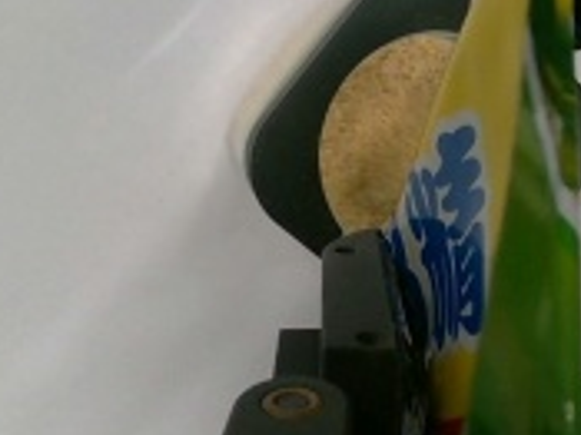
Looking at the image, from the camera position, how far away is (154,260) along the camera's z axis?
0.834 ft

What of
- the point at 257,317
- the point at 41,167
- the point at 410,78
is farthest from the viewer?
the point at 257,317

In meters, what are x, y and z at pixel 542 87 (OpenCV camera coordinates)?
(0.027, -0.014, 0.075)

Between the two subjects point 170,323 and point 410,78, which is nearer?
point 410,78

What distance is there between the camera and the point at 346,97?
0.563 ft

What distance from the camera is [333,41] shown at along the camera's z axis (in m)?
0.17

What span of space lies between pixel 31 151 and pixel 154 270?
0.06 metres

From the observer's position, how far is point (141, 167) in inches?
9.72

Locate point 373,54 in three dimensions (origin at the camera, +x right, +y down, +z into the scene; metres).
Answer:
(0.019, -0.037, 0.170)

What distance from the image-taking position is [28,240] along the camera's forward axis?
247mm

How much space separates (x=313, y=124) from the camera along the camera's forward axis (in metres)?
0.17

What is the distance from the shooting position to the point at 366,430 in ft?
0.28

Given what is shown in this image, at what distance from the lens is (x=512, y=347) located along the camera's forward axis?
2.82 inches

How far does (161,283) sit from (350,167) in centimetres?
10.7

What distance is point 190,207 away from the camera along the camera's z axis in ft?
0.83

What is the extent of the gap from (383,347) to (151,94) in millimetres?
175

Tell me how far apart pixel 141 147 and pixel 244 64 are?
4.4 centimetres

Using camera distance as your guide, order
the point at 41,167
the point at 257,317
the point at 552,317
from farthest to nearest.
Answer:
the point at 257,317, the point at 41,167, the point at 552,317

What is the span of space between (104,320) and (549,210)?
208 millimetres

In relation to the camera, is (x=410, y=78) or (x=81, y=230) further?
(x=81, y=230)

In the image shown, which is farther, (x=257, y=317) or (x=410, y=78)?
(x=257, y=317)

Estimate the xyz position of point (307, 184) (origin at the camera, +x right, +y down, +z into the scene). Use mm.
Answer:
(4, -8, 172)
